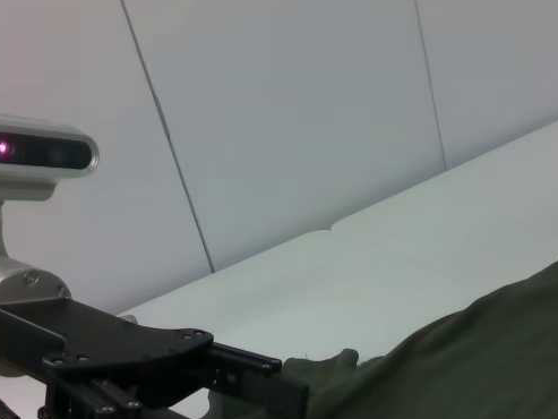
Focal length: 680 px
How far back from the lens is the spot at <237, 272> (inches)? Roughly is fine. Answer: 34
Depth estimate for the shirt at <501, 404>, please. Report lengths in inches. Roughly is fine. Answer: 18
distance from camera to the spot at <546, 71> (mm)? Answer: 1049
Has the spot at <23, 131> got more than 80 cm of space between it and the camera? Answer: no
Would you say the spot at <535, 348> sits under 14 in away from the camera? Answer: no
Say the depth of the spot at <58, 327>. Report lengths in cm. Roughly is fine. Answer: 33
